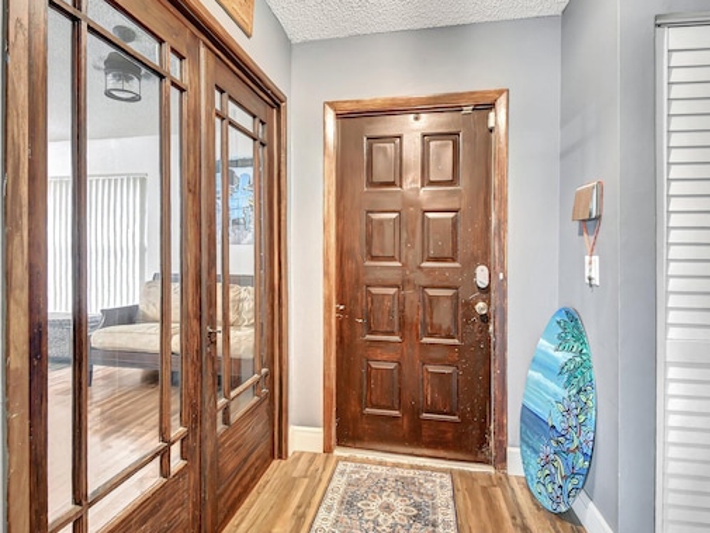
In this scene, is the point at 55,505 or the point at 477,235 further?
the point at 477,235

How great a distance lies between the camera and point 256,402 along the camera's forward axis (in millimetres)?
2278

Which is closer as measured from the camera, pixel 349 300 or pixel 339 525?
pixel 339 525

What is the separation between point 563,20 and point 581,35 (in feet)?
1.20

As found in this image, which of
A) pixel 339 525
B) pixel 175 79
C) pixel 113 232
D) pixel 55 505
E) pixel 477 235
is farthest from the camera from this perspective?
pixel 477 235

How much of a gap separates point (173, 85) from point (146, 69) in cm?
14

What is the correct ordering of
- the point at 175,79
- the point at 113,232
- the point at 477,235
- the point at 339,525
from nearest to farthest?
the point at 113,232, the point at 175,79, the point at 339,525, the point at 477,235

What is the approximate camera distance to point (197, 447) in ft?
5.43

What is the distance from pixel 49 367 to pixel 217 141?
1.17 meters

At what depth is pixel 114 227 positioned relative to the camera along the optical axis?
126 centimetres

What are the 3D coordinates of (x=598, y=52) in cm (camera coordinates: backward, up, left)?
(-194, 92, -104)

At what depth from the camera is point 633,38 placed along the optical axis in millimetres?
1720

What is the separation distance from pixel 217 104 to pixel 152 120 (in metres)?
0.52

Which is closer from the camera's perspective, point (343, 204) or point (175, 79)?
point (175, 79)

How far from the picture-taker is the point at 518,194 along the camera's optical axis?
2488 millimetres

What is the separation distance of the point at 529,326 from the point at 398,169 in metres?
1.17

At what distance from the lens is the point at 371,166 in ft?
8.71

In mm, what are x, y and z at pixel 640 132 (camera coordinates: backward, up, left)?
(-1724, 509, -1086)

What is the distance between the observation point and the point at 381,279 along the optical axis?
2638 mm

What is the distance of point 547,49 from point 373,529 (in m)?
2.60

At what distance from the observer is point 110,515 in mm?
1231

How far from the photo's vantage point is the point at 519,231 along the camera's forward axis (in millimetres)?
2491

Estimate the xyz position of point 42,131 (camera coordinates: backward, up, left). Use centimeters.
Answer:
(-98, 31, 72)
